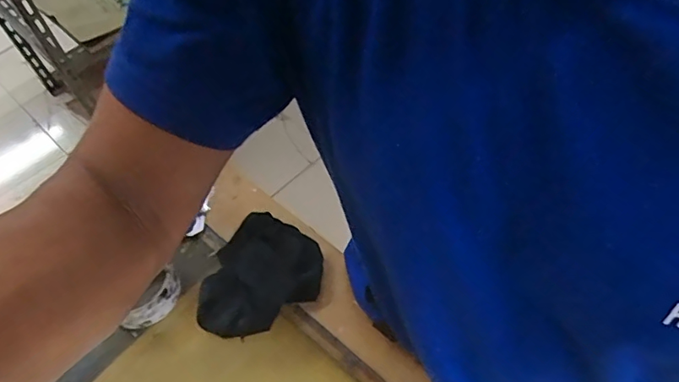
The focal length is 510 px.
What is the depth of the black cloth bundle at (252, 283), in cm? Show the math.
Edges: (201, 282), (321, 281)
Physical size ≈ 12.9 cm
Size in pixels = √((321 − 201)² + (282 − 281)²) = 120 px
Depth = focal length × physical size ÷ size in pixels = 510 × 12.9 ÷ 120 = 54.8 cm
